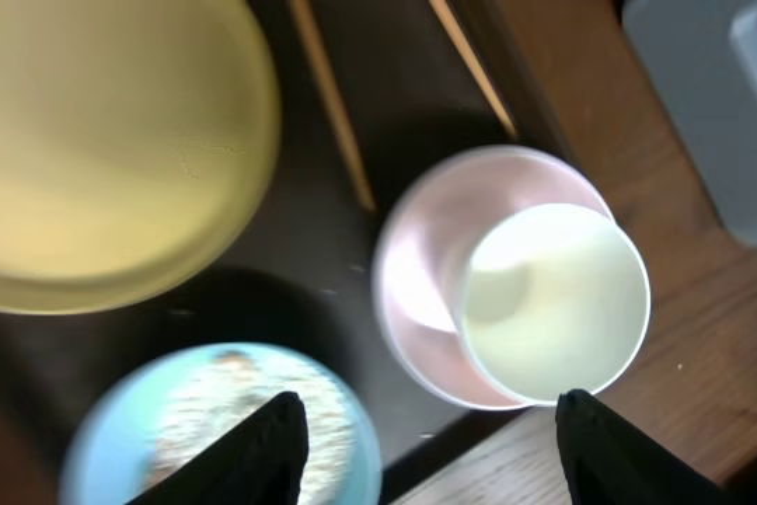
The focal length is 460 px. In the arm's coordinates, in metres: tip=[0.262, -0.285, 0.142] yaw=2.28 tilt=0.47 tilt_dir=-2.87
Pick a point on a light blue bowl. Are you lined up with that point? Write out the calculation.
Light blue bowl: pixel (111, 448)
Where the gripper would land: (366, 307)
Gap right in the picture ≈ -0.113 m
Gap up in the picture ≈ -0.056 m
Picture right, in the arm's axes = (cos(yaw), sin(yaw)) = (cos(2.28), sin(2.28)) = (-0.651, 0.759)
Picture up, in the arm's axes = (-sin(yaw), cos(yaw)) = (-0.759, -0.651)
Move = gap right * picture right + gap up * picture up = -0.113 * (-0.651, 0.759) + (-0.056) * (-0.759, -0.651) = (0.116, -0.049) m
Target = tip + move = (0.262, -0.285) + (0.116, -0.049) = (0.378, -0.334) m
Distance to move = sqrt(0.116^2 + (-0.049)^2) = 0.126 m
Lined up (within 0.02 m)? 0.126 >= 0.02, so no
